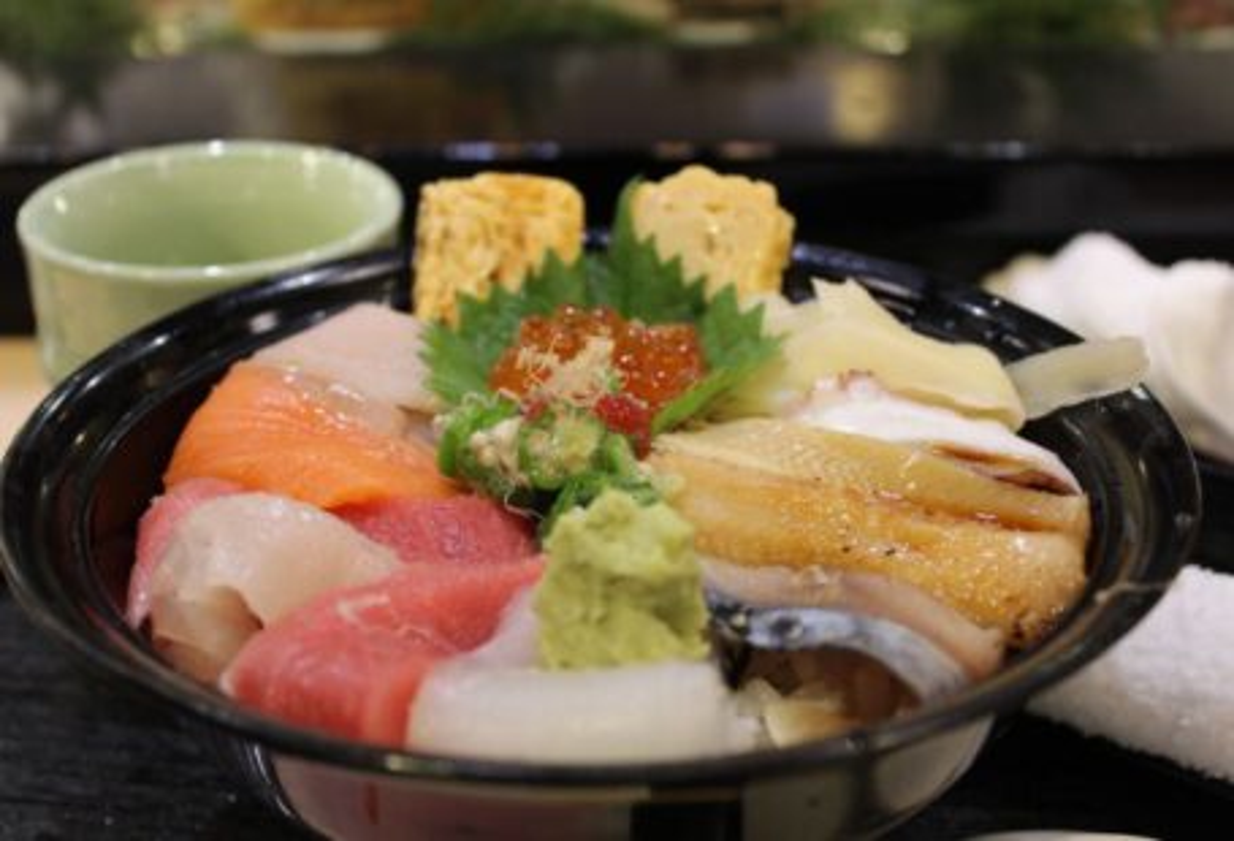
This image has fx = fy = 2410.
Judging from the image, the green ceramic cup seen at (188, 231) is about 8.4 centimeters long.
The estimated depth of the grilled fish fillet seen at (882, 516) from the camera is 39.2 centimeters.
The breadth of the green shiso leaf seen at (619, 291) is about 6.3 centimeters.
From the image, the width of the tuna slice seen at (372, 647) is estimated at 2.5 centimeters.
